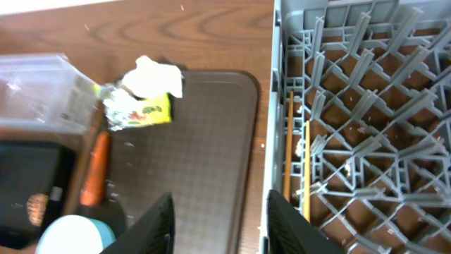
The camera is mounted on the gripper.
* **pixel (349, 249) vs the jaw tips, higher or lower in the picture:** lower
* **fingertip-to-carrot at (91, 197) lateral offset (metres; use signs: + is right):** -0.224
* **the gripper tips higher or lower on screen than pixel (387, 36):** lower
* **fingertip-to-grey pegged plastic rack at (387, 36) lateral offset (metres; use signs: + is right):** 0.245
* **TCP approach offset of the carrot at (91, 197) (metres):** 0.226
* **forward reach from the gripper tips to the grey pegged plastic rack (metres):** 0.295
